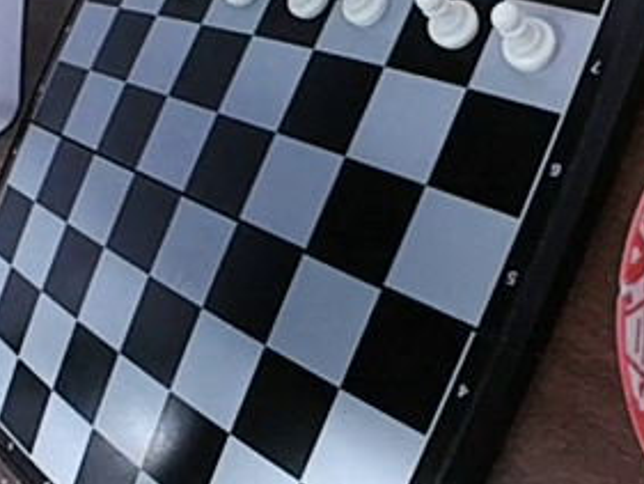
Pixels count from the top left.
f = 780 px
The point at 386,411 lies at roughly 21.6 cm from the camera.
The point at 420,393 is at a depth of 21.1 cm.
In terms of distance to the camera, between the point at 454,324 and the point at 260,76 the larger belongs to the point at 260,76.
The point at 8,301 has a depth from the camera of 33.7 cm.
